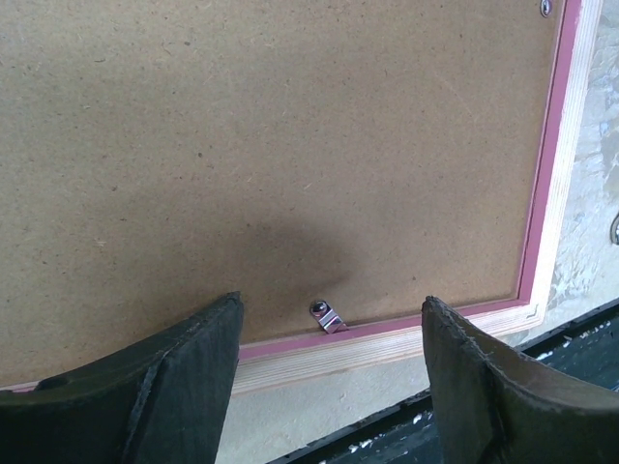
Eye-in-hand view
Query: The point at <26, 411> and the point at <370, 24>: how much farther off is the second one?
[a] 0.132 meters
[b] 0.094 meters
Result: [b] 0.094 meters
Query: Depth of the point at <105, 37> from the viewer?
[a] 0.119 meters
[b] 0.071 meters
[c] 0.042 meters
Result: [a] 0.119 meters
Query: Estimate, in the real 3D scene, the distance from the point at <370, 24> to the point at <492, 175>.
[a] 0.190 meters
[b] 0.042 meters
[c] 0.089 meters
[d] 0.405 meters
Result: [c] 0.089 meters
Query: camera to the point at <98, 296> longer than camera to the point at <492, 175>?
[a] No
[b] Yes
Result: [a] No
